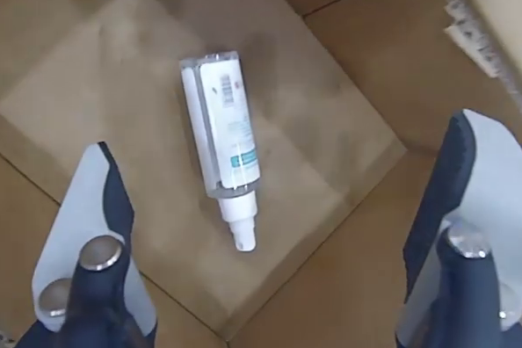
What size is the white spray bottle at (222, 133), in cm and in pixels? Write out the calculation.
Real size ≈ 14.0 cm
Edge pixels: (208, 55), (245, 252)
Apparent size = √((245 − 208)² + (252 − 55)²) = 200 px
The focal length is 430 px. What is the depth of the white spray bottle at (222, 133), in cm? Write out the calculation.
Distance = focal length × real size / apparent size = 430 × 14.0 / 200 = 30.1 cm
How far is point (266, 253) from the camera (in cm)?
33.6
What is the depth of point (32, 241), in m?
0.224
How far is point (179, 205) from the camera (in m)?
0.314
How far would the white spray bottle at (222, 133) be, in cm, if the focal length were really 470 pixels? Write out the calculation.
Distance = focal length × real size / apparent size = 470 × 14.0 / 200 = 32.9 cm
